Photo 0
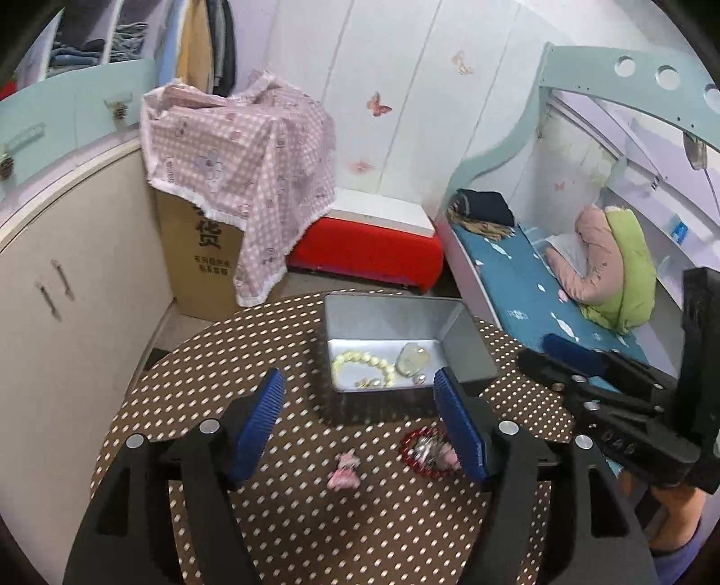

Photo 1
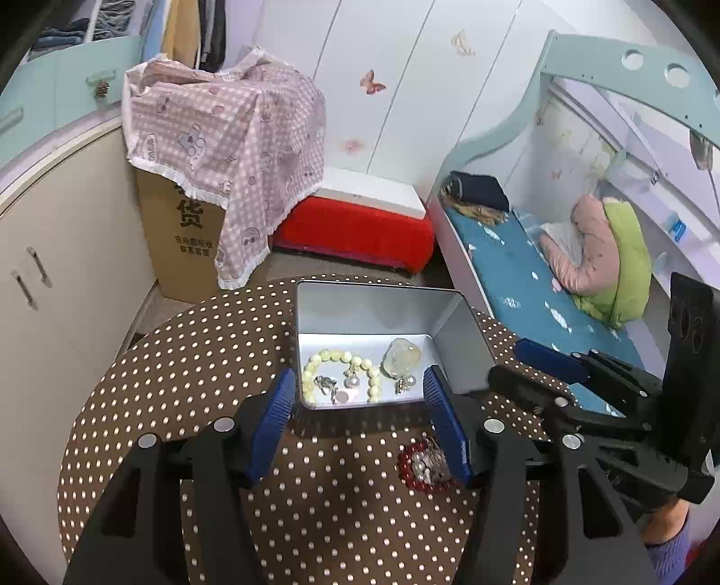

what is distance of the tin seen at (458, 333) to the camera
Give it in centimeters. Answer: Around 23.8 centimetres
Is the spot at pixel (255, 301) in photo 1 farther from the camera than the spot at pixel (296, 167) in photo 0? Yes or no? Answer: No
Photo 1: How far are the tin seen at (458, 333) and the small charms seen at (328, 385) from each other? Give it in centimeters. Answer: Around 12.2 centimetres
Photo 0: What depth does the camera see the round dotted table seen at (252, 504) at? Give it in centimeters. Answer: Around 15.6 centimetres
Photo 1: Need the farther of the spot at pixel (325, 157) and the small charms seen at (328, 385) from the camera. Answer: The spot at pixel (325, 157)
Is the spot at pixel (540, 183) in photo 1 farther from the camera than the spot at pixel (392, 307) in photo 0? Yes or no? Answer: Yes
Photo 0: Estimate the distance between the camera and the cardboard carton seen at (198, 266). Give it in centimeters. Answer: Around 91.6 centimetres
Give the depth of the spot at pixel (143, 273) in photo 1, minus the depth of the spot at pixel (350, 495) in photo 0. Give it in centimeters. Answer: 65.5 centimetres
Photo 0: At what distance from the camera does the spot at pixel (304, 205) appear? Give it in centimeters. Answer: Around 109.4 centimetres
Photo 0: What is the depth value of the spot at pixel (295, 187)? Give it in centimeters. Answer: Around 89.6 centimetres
